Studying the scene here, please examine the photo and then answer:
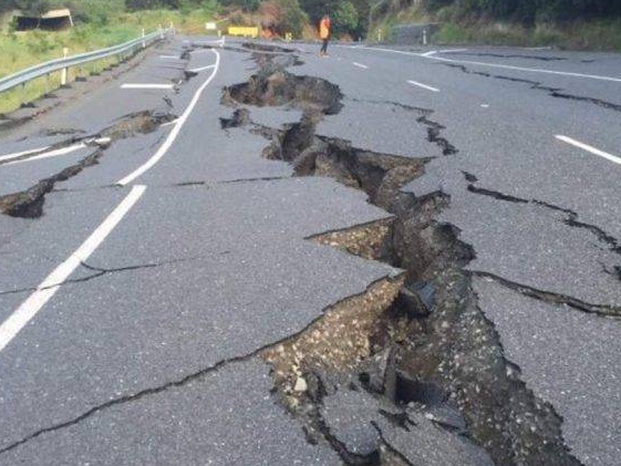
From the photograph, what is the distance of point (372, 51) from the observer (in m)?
26.4

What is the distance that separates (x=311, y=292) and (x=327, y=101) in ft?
28.8

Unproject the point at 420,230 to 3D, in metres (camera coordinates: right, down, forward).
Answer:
(0.93, -0.02, 5.57)

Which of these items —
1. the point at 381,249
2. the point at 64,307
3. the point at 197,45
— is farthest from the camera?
the point at 197,45

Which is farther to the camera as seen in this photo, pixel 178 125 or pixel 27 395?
pixel 178 125

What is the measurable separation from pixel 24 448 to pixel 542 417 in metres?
2.32

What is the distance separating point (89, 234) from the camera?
5545 mm

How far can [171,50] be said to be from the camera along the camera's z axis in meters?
28.9

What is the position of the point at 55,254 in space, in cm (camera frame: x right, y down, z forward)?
(-198, 16, 516)

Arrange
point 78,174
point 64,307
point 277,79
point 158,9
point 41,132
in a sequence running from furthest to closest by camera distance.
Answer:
point 158,9 > point 277,79 > point 41,132 > point 78,174 > point 64,307

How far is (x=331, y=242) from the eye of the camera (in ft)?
17.3

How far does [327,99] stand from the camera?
12.7 meters

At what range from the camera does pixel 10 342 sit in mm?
3833

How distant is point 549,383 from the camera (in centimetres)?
320

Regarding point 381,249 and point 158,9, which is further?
point 158,9

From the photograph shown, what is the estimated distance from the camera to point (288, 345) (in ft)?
12.2

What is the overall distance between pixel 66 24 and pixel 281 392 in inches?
2871

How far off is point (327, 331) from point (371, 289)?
0.63 m

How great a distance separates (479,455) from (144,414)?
1.56 metres

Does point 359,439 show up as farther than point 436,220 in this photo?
No

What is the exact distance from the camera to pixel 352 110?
34.9 feet

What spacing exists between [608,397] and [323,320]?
164 centimetres

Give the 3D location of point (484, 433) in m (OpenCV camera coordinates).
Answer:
(0.83, 0.95, 3.12)
